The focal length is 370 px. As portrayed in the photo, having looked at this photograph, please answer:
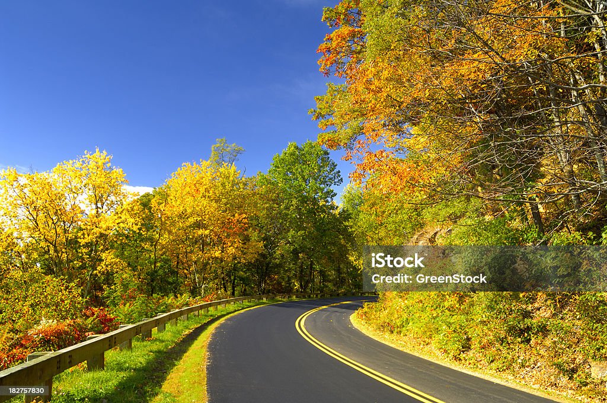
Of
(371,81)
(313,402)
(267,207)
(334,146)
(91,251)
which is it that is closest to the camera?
(313,402)

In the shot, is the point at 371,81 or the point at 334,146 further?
the point at 334,146

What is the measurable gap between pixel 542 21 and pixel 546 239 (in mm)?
6304

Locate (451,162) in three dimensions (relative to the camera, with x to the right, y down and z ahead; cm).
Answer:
(424, -113, 1052)

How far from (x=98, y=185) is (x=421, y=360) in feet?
69.8

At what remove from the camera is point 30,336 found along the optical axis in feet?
27.8

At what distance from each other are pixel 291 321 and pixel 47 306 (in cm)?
1169

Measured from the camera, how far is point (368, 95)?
48.1ft

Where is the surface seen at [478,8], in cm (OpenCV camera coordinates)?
(410, -453, 859)

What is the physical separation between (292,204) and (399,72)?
2865cm

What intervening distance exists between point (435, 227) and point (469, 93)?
773 centimetres

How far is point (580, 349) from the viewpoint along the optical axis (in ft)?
30.0

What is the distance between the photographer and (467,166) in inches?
475

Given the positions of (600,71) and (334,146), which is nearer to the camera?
(600,71)

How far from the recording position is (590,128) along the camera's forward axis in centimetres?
870

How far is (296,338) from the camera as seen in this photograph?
14.2 m

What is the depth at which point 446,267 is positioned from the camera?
14133 mm

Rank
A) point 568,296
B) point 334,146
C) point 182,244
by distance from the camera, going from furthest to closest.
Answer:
1. point 182,244
2. point 334,146
3. point 568,296

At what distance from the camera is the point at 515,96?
441 inches

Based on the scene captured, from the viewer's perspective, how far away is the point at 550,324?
33.9 ft

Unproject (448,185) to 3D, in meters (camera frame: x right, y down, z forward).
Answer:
(4.89, -0.55, 12.38)

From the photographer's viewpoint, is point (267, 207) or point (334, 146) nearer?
point (334, 146)

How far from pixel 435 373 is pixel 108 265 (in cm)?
2150
